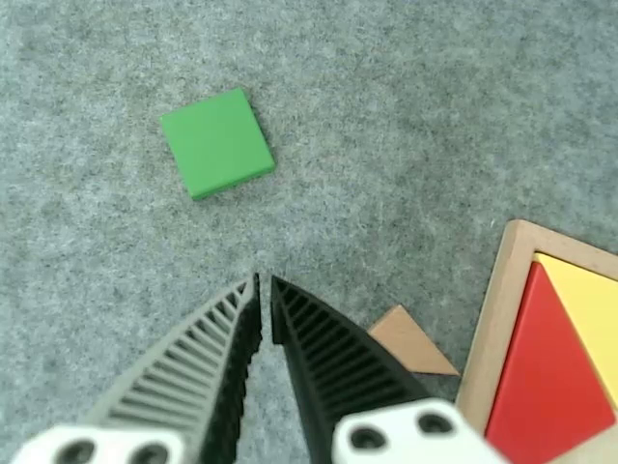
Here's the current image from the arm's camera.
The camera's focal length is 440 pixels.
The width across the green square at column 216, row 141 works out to 36 millimetres.
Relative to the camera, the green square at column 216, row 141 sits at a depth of 172 millimetres.
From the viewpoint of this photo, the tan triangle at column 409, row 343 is 167 millimetres away.
